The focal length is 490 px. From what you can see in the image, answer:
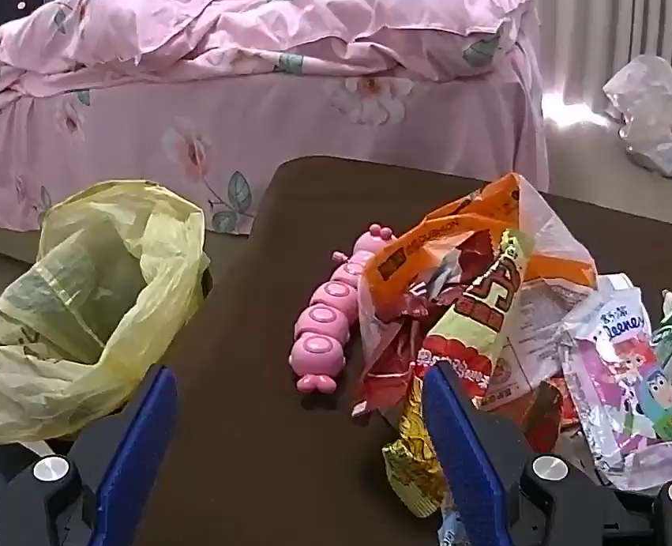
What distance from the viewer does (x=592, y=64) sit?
190.1 centimetres

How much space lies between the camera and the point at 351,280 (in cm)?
32.6

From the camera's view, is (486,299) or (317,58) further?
(317,58)

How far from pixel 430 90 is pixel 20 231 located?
1.12 m

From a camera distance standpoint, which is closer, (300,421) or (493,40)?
(300,421)

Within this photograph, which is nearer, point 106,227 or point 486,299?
point 486,299

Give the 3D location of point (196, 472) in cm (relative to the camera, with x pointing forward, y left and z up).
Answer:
(23.2, 7.1, -10.5)

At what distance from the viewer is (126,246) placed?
407 millimetres

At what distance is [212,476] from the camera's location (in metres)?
0.23

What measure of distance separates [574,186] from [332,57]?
123.7 cm

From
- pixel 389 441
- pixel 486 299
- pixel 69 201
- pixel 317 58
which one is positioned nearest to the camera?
pixel 486 299

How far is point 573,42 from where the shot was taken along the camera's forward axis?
1.88 m

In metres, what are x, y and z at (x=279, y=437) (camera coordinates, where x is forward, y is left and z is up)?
(0.254, 0.030, -0.089)

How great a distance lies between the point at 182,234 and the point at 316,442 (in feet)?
0.67

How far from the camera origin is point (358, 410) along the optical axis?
222mm

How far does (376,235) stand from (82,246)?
0.28 meters

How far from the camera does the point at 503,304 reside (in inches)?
9.07

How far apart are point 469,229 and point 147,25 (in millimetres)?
561

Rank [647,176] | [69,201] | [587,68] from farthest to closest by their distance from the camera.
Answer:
[587,68]
[647,176]
[69,201]

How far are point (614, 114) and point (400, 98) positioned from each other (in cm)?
162.2

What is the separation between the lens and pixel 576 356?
22.4cm

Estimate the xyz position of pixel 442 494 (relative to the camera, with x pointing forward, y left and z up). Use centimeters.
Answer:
(20.9, -5.1, -10.3)

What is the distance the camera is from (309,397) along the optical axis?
27.7 centimetres
